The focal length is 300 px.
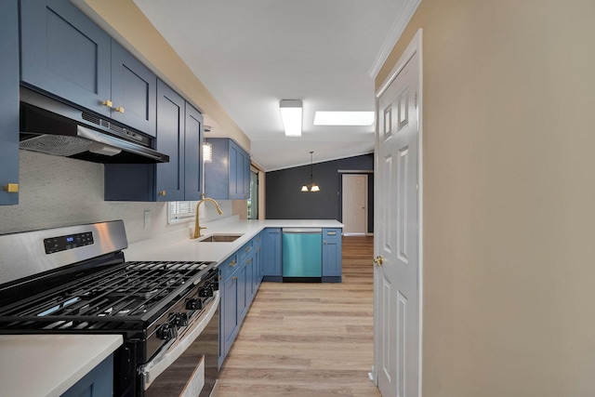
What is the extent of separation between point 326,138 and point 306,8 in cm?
346

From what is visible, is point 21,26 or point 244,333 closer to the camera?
point 21,26

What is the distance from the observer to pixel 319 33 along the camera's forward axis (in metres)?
1.79

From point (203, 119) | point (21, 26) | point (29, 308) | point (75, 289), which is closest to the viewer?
point (21, 26)

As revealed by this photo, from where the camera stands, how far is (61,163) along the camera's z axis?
4.94ft

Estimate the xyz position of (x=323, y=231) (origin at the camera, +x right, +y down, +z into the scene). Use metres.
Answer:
(0.41, 0.52, 4.64)

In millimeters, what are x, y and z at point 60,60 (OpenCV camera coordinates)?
(-865, -503, 1087)

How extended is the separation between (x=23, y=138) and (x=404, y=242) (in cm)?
165

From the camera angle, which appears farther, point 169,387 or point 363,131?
point 363,131

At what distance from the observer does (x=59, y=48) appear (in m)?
1.08

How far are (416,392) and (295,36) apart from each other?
2.01 meters

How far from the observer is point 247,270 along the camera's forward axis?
3227 mm

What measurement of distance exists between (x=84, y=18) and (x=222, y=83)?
139 centimetres

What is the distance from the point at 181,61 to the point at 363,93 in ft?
5.33

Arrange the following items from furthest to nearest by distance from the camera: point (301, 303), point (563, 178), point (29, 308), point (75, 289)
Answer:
1. point (301, 303)
2. point (75, 289)
3. point (29, 308)
4. point (563, 178)

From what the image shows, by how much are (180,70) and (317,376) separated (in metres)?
2.43

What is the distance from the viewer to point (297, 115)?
337cm

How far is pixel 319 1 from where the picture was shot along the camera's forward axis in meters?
1.50

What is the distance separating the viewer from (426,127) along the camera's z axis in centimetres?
128

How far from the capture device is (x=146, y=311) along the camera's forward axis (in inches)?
42.7

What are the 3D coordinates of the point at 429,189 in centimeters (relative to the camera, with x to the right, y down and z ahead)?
(56, -4, 126)

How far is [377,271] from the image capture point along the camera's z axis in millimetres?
2094

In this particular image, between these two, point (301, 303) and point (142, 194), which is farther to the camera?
point (301, 303)
